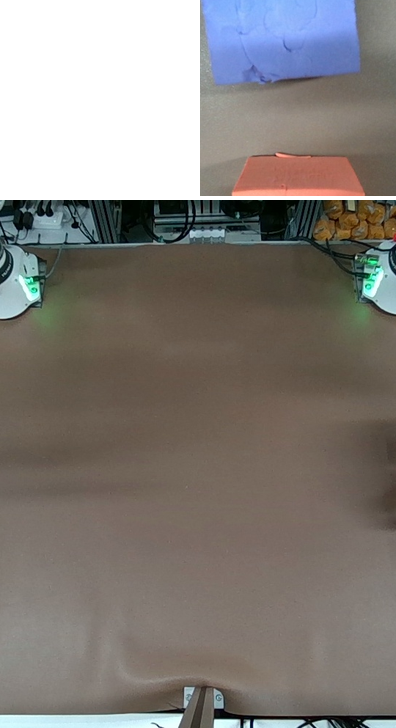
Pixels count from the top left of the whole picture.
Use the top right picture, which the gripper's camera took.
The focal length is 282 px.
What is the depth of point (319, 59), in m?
0.117
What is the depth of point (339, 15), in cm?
11.4
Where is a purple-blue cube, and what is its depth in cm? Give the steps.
Pixel: (278, 14)
Edges: (204, 19), (354, 7)
Apparent size = sqrt((354 - 204)^2 + (19 - 7)^2) = 150 px
Physical size ≈ 6.0 cm
Distance = focal length * physical size / apparent size = 282 * 6.0 / 150 = 11.3 cm
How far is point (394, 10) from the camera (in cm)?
17.0
